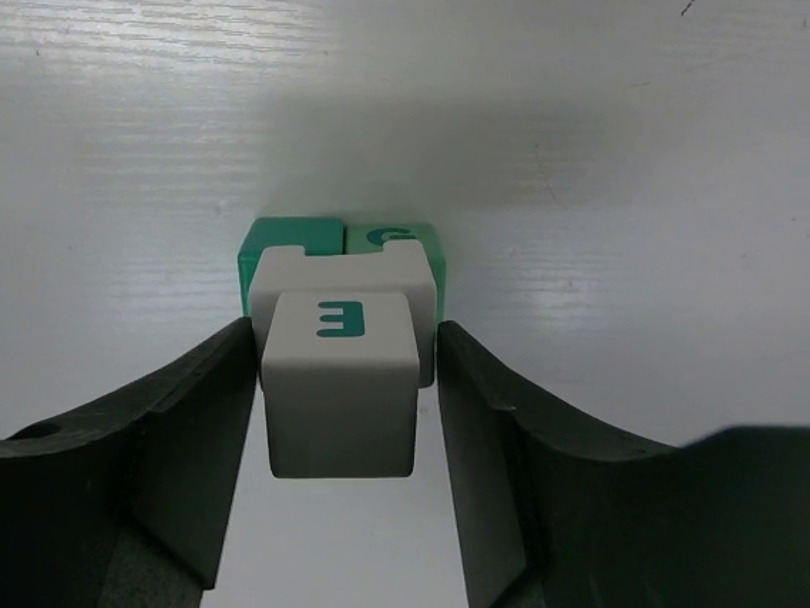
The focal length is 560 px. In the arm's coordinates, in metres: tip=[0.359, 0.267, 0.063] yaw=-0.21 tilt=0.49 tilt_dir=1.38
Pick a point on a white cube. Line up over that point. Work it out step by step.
White cube: at (340, 369)
Going straight down, the gripper lands at: (345, 333)
Error right in the image ≈ 0.002 m
Error up in the image ≈ 0.016 m (as if seen from straight overhead; perspective puts the point's pixel below the landing spot)
Image right, in the arm's axes = (cos(yaw), sin(yaw)) = (cos(-0.21), sin(-0.21)) = (0.978, -0.208)
Image up, in the arm's axes = (-sin(yaw), cos(yaw)) = (0.208, 0.978)
Move = error right × image right + error up × image up = 0.002 × (0.978, -0.208) + 0.016 × (0.208, 0.978) = (0.005, 0.015) m
New position = tip + move = (0.359, 0.267) + (0.005, 0.015) = (0.364, 0.282) m
Distance to move = √(0.005² + 0.015²) = 0.016 m
Lined up before moving (within 0.02 m)? 0.016 < 0.02, so yes
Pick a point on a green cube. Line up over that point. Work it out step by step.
Green cube: at (369, 237)
Going straight down, the gripper lands at: (345, 333)
Error right in the image ≈ 0.005 m
Error up in the image ≈ 0.014 m
Image right, in the arm's axes = (cos(yaw), sin(yaw)) = (cos(-0.21), sin(-0.21)) = (0.978, -0.208)
Image up, in the arm's axes = (-sin(yaw), cos(yaw)) = (0.208, 0.978)
Move = error right × image right + error up × image up = 0.005 × (0.978, -0.208) + 0.014 × (0.208, 0.978) = (0.008, 0.013) m
New position = tip + move = (0.359, 0.267) + (0.008, 0.013) = (0.367, 0.280) m
Distance to move = √(0.008² + 0.013²) = 0.015 m
Lined up before moving (within 0.02 m)? 0.015 < 0.02, so yes
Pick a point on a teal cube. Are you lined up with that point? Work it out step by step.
Teal cube: at (321, 237)
Going straight down, the gripper lands at: (345, 333)
Error right in the image ≈ -0.010 m
Error up in the image ≈ 0.016 m
Image right, in the arm's axes = (cos(yaw), sin(yaw)) = (cos(-0.21), sin(-0.21)) = (0.978, -0.208)
Image up, in the arm's axes = (-sin(yaw), cos(yaw)) = (0.208, 0.978)
Move = error right × image right + error up × image up = -0.010 × (0.978, -0.208) + 0.016 × (0.208, 0.978) = (-0.006, 0.018) m
New position = tip + move = (0.359, 0.267) + (-0.006, 0.018) = (0.353, 0.285) m
Distance to move = √((-0.006)² + 0.018²) = 0.019 m
Lined up (within 0.02 m)? 0.019 < 0.02, so yes
